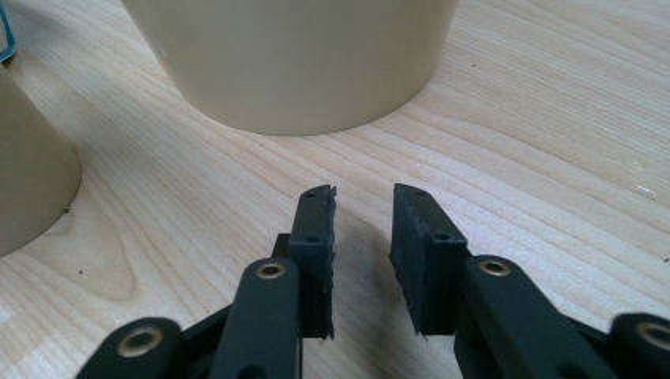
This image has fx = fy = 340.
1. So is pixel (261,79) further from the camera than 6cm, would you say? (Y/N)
Y
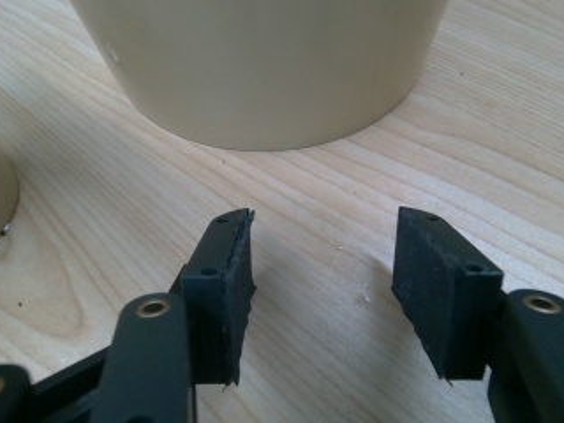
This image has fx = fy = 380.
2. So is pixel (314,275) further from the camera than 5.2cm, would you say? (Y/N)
Y
